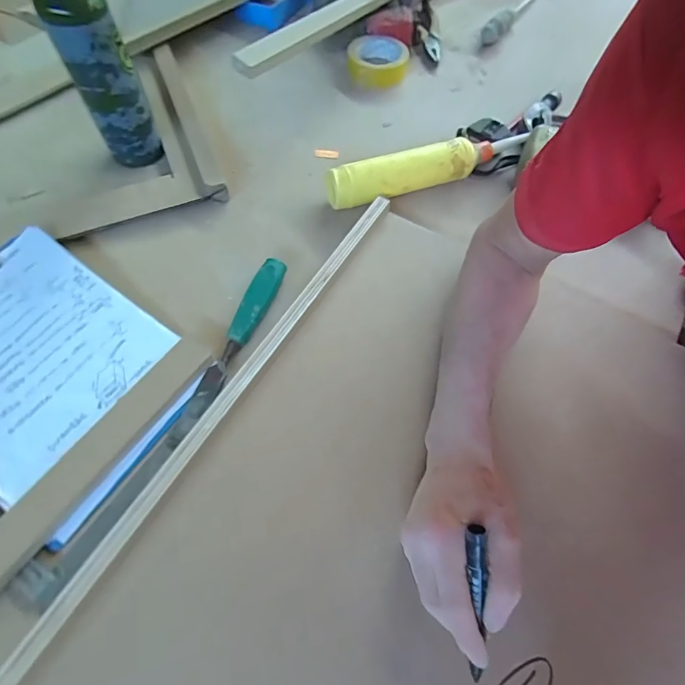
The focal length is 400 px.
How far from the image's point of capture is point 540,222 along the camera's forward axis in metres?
0.33

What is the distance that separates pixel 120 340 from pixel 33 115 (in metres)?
0.44

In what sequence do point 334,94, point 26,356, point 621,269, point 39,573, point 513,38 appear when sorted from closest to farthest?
1. point 39,573
2. point 26,356
3. point 621,269
4. point 334,94
5. point 513,38

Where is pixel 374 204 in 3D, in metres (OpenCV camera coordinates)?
(0.040, -0.174, 0.510)

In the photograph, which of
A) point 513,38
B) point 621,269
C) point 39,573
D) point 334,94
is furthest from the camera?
point 513,38

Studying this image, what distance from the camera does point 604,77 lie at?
230 mm

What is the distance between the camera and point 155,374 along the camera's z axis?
419mm

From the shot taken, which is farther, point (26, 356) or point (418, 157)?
point (418, 157)

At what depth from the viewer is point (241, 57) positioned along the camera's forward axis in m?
0.52

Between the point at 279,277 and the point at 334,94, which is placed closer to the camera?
the point at 279,277

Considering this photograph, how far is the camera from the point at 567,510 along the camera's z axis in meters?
0.40

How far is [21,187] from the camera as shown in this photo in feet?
1.80

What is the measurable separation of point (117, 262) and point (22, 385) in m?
0.17

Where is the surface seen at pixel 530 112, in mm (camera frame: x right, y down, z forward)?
(289, -355, 621)

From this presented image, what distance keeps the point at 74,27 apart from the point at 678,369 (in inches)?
29.74

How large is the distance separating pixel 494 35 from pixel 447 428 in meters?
0.80

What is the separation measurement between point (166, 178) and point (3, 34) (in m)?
2.18

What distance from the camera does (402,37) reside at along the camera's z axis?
2.354 ft

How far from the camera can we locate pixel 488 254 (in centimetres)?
40.4

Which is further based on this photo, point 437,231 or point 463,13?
point 463,13

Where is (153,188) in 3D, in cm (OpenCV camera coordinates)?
(-24.6, -20.0, 52.6)

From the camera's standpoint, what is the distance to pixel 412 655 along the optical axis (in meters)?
0.34

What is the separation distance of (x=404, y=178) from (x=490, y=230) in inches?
6.82
